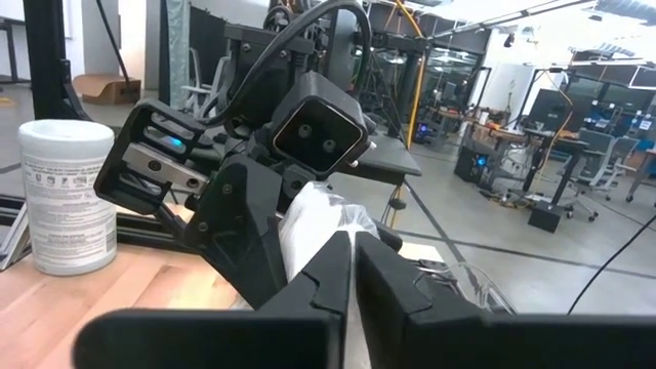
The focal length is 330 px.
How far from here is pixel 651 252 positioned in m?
3.711

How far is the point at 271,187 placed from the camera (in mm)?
170

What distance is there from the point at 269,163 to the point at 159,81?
540.5 cm

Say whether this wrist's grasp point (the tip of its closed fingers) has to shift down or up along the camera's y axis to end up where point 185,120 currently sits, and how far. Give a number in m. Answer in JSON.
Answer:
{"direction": "up", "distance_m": 0.053}

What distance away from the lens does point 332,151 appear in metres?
0.212

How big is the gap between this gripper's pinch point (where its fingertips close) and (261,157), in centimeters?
11.5

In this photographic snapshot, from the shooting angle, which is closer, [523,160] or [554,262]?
[554,262]

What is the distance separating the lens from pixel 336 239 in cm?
9.6

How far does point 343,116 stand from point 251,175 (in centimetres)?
6.7

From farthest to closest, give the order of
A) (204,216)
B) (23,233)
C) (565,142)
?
1. (565,142)
2. (23,233)
3. (204,216)

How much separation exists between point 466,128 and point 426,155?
0.875 meters

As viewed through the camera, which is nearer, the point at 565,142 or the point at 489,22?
the point at 565,142

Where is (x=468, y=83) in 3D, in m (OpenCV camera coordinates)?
(2.419, -1.728, 5.553)

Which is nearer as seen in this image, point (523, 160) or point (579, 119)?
point (579, 119)

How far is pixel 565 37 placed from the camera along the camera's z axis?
189.42 inches

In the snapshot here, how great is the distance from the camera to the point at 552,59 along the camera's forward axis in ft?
16.120

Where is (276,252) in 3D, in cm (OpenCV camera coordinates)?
(-2.1, 2.8, 14.2)

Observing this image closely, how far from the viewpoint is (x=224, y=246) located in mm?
170

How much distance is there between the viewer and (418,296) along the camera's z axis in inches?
2.50

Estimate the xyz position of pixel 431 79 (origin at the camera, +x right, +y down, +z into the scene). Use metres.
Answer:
(1.869, -1.886, 5.837)

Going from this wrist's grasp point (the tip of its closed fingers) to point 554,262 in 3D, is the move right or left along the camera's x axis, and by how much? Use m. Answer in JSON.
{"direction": "right", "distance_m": 2.071}

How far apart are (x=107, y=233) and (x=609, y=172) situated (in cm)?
596.8

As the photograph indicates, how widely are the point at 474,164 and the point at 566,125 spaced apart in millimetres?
1258

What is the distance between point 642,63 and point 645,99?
542 mm

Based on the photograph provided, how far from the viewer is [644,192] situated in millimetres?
5396

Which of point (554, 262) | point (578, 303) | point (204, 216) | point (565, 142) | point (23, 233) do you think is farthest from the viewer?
point (565, 142)

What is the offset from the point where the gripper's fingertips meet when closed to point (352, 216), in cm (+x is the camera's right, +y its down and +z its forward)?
(0.0, -0.7, 1.7)
